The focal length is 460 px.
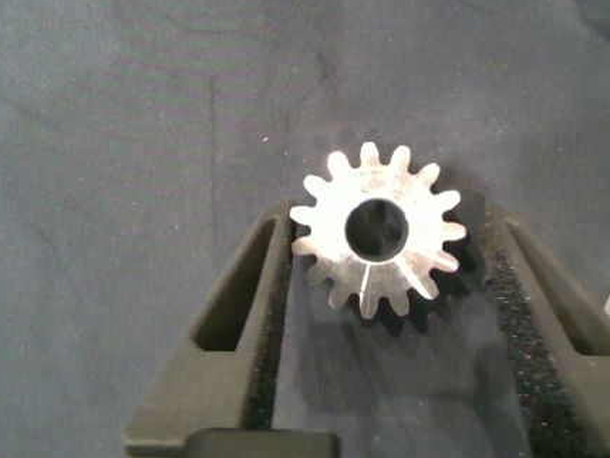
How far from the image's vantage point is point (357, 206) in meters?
0.12

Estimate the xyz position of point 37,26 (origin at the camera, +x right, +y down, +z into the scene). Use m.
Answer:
(-0.079, -0.061, 0.144)

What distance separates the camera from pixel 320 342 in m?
0.14

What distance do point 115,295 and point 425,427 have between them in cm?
10.0

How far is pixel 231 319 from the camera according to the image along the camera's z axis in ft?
0.29

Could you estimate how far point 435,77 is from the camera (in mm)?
129

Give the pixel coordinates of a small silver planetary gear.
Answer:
(377,243)

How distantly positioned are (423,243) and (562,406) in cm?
4.8

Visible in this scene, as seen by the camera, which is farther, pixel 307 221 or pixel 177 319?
pixel 177 319

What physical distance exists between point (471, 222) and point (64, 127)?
124 mm

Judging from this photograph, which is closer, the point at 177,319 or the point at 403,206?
the point at 403,206

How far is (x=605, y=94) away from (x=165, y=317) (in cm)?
14.4

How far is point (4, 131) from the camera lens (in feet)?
0.48

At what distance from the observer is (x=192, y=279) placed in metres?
0.14

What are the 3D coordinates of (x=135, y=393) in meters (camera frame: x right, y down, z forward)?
(-0.051, 0.050, 0.144)

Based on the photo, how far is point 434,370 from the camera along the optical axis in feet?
0.43

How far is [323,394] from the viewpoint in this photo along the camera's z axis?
0.449ft
